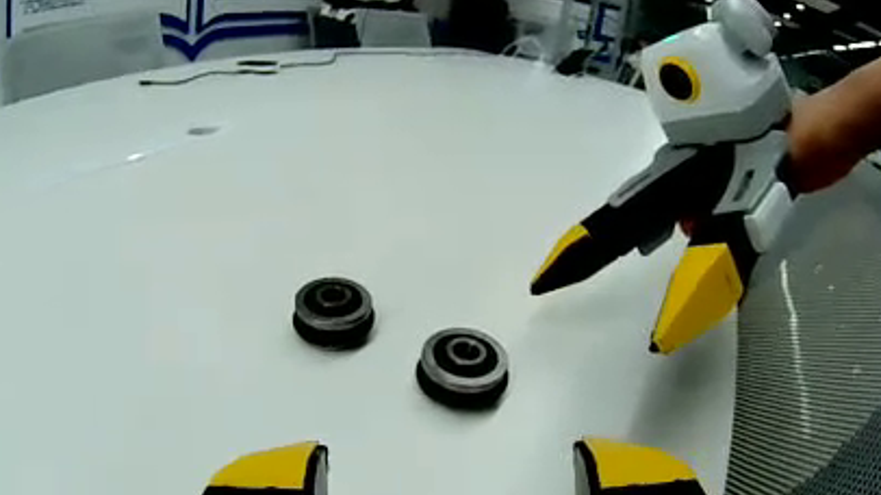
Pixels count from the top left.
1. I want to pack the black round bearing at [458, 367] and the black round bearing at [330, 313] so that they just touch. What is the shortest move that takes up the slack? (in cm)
3.5
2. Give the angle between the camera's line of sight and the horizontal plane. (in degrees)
30
